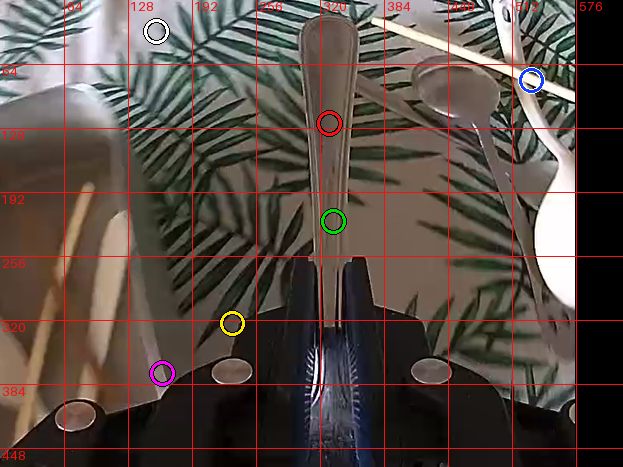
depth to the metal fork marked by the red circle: 0.15 m.
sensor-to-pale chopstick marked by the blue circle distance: 0.23 m.
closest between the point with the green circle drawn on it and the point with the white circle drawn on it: The point with the green circle drawn on it.
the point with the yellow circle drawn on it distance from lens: 0.20 m.
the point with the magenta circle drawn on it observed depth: 0.14 m.
